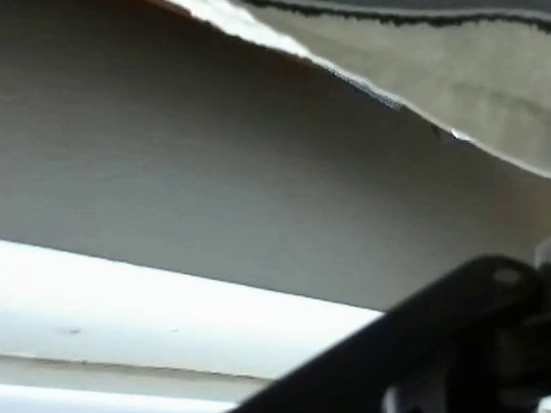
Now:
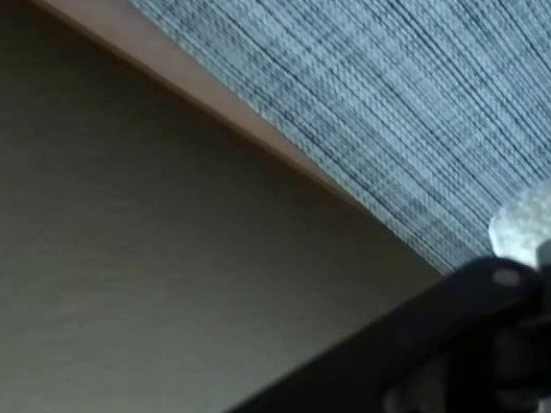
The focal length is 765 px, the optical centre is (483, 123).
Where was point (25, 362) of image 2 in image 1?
[92, 201]
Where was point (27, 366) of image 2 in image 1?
[94, 204]
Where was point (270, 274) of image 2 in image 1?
[251, 130]
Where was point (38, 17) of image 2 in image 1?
out of view
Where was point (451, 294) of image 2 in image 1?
on the gripper
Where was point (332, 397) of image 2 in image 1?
on the gripper
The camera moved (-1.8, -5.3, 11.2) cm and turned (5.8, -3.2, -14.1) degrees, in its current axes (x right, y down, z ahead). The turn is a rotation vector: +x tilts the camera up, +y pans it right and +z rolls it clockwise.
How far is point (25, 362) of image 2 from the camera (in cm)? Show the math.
Same point in image 1: (92, 201)
Lens distortion: small
Without the rotation = (92, 201) rotated by (-5.8, 3.2, 14.1) degrees = (125, 185)
Parallax in y = 185 - 362 = -177 px
Pixels from centre = 185 - 123 = 62 px
Depth = (focal length * move down - pixels from centre * move ahead) / parallax = (765 * (-5.3) - 62 * 11.2) / (-177) = (-4054.5 - 694.4) / (-177) = -4748.9 / (-177) = 26.8 cm
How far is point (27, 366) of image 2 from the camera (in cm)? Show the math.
Same point in image 1: (94, 204)
Lens distortion: small
Without the rotation = (94, 204) rotated by (-5.8, 3.2, 14.1) degrees = (126, 188)
Parallax in y = 188 - 366 = -178 px
Pixels from centre = 188 - 123 = 65 px
Depth = (focal length * move down - pixels from centre * move ahead) / parallax = (765 * (-5.3) - 65 * 11.2) / (-178) = (-4054.5 - 728) / (-178) = -4782.5 / (-178) = 26.9 cm
